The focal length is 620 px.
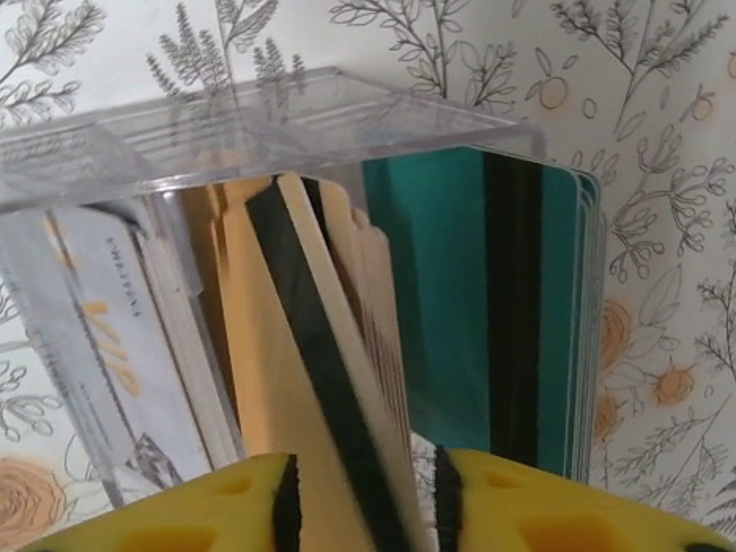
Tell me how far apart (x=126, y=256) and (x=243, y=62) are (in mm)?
61

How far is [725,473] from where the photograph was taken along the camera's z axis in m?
0.295

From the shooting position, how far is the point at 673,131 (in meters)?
0.193

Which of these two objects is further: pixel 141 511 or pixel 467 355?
pixel 467 355

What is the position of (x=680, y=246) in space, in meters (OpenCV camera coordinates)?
(0.110, -0.010, 0.217)

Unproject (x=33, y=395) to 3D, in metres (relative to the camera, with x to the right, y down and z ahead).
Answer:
(-0.096, 0.034, 0.176)

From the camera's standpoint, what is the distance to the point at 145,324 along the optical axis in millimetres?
125

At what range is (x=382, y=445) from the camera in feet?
0.416

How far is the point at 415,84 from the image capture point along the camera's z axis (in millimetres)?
163

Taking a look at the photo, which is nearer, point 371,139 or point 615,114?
point 371,139

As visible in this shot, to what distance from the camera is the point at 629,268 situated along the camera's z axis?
0.708 ft

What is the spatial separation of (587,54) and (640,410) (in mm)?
152

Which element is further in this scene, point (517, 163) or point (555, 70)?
point (555, 70)

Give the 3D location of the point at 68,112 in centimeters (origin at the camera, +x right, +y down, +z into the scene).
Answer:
(-7.1, -3.9, 14.3)

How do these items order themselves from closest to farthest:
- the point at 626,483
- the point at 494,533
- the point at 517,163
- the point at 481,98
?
the point at 494,533 < the point at 517,163 < the point at 481,98 < the point at 626,483

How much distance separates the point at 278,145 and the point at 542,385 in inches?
2.75

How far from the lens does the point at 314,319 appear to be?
119 mm

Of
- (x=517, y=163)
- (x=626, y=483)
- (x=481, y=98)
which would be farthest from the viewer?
(x=626, y=483)

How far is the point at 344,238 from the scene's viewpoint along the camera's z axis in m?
0.109

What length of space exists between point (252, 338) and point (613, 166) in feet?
0.425

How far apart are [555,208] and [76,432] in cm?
15.6

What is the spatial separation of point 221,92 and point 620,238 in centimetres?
13.9

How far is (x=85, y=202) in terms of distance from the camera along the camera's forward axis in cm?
10.7
